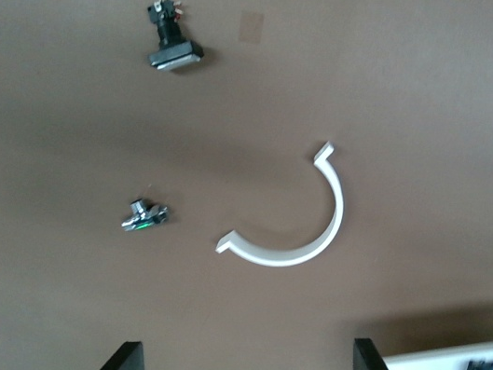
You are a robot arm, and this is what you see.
Distance the end effector must still advance to come level with the white curved strip (cm)?
31.0
